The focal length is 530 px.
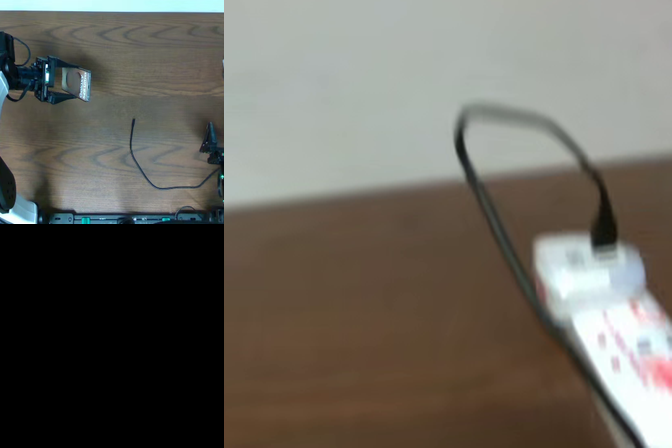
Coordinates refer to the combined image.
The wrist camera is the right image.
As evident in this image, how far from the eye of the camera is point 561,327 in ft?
1.225

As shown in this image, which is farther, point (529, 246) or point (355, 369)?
point (529, 246)

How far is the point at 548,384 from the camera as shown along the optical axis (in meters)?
0.332

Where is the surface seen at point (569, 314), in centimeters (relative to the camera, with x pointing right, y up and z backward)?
(8.1, -6.1, -35.4)

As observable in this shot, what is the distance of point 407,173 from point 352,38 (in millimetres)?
164

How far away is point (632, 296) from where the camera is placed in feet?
1.184

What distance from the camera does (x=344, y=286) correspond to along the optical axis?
0.449 metres

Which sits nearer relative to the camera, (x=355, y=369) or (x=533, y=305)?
(x=355, y=369)

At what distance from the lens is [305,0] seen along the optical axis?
1.735 feet

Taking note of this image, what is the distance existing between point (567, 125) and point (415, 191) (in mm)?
193

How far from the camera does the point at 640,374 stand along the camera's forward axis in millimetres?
297

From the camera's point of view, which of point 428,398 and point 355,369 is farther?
point 355,369

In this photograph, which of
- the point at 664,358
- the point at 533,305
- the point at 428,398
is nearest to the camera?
the point at 664,358

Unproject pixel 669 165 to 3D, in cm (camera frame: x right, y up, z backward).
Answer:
(25.2, 6.6, -60.7)

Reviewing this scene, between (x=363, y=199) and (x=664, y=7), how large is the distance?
1.265 feet

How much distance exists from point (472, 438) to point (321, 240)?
0.288 m

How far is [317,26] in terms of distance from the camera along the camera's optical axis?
0.541 meters

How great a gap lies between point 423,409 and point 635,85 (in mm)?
453

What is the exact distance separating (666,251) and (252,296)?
35.8cm

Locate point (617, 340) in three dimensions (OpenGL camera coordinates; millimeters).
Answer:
(103, -71, -323)

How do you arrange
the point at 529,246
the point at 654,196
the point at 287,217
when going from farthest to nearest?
the point at 287,217
the point at 654,196
the point at 529,246

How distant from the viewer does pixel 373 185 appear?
629 mm

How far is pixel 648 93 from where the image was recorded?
61.0 centimetres
